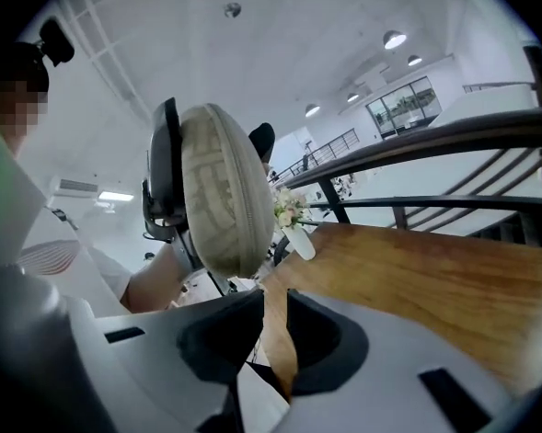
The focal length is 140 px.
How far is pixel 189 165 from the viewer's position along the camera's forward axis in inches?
3.43

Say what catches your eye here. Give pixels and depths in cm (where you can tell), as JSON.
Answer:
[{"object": "table", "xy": [425, 267]}, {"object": "case", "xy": [218, 195], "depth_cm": 8.5}]

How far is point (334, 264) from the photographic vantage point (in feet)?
1.550

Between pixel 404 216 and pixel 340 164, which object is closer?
pixel 340 164

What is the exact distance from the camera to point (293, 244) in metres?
0.563

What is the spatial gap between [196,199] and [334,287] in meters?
0.463

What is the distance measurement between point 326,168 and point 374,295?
550 millimetres

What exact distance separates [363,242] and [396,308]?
10.76 inches

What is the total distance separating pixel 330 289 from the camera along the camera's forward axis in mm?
397

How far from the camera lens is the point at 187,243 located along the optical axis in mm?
138

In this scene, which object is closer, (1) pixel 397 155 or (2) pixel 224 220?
(2) pixel 224 220

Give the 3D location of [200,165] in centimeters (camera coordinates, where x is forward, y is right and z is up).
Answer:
(8.6, -4.8, 3.5)

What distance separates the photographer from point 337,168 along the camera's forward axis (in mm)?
557

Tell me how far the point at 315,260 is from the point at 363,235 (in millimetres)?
221

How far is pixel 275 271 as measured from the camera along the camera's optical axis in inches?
26.32

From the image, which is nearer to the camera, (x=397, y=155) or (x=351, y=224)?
(x=397, y=155)

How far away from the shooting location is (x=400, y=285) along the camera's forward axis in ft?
0.820

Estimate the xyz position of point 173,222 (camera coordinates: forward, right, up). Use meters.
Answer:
(0.145, -0.113, -0.007)
